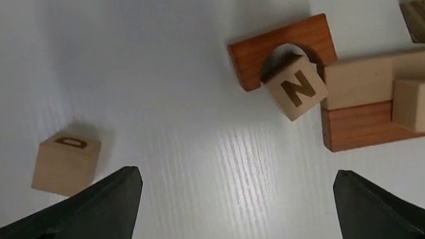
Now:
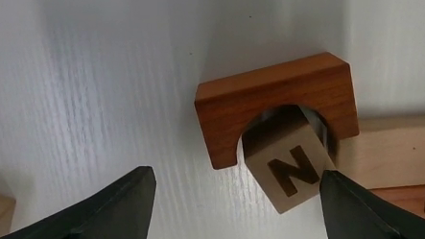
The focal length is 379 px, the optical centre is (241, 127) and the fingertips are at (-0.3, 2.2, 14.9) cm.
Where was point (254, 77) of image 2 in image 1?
[265, 31]
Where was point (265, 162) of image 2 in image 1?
[279, 83]
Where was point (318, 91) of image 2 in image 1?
[308, 32]
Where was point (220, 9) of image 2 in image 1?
out of view
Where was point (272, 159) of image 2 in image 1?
[283, 81]
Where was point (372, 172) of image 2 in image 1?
[351, 93]
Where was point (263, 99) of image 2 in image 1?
[273, 40]
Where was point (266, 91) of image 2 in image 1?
[275, 34]
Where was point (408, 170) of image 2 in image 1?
[375, 90]
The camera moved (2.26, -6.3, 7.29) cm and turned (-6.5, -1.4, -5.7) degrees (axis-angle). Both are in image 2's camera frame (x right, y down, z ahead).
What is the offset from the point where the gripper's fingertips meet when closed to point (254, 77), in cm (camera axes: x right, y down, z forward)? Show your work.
Same point in image 1: (265, 31)
Lens distortion: small
With the camera's turn undone = (265, 31) rotated by (6.5, 1.4, 5.7) degrees = (287, -13)
Disparity in y = -13 - 77 = -90 px
Pixels from centre = -13 - 127 = -140 px
Depth = (focal length × move down - pixels from centre × move ahead) / disparity = (379 × (-6.3) - (-140) × 7.29) / (-90) = (-2387.7 - (-1020.6)) / (-90) = -1367.1 / (-90) = 15.2 cm
Right of the camera = (x - centre x) × depth / focal length = (254 - 241) × 15.2 / 379 = 0.5 cm
Down from the camera = (y - centre y) × depth / focal length = (77 - 127) × 15.2 / 379 = -2.0 cm
From the fingertips = (right, down, depth) - fingertips = (0.5, -2.0, 15.2) - (-0.3, 2.2, 14.9) = (0.8, -4.2, 0.3) cm
Between the fingers? no
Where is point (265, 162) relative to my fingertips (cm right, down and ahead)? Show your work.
Same point in image 1: (279, 83)
Lens distortion: small
With the camera's turn undone = (279, 83) rotated by (6.5, 1.4, 5.7) degrees = (296, 43)
Disparity in y = 43 - 162 = -119 px
Pixels from centre = 43 - 127 = -84 px
Depth = (focal length × move down - pixels from centre × move ahead) / disparity = (379 × (-6.3) - (-84) × 7.29) / (-119) = (-2387.7 - (-612.36)) / (-119) = -1775.34 / (-119) = 14.9 cm
Right of the camera = (x - centre x) × depth / focal length = (265 - 241) × 14.9 / 379 = 0.9 cm
Down from the camera = (y - centre y) × depth / focal length = (162 - 127) × 14.9 / 379 = 1.4 cm
From the fingertips = (right, down, depth) - fingertips = (0.9, 1.4, 14.9) - (-0.3, 2.2, 14.9) = (1.2, -0.8, 0.0) cm
Between the fingers? maybe
